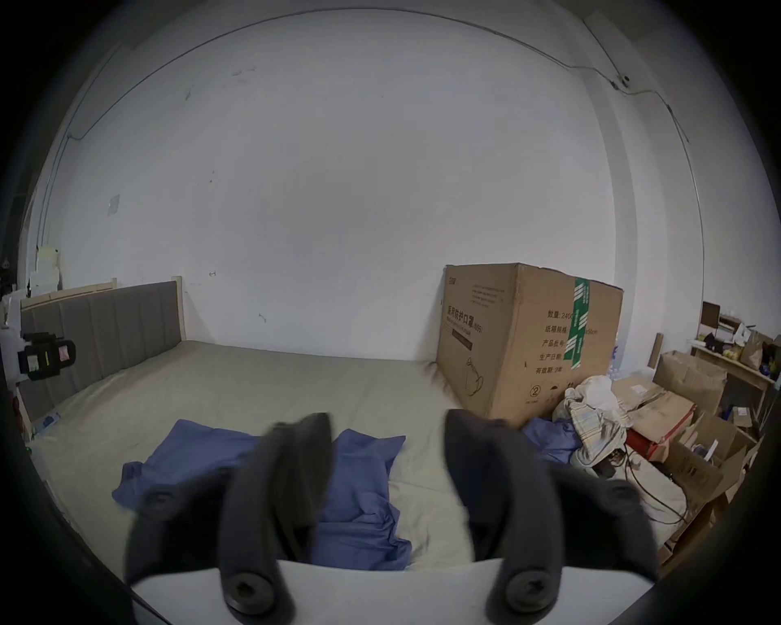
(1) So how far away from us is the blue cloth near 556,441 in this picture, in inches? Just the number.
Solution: 17.2
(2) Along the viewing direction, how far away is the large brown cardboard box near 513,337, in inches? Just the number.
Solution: 21.5
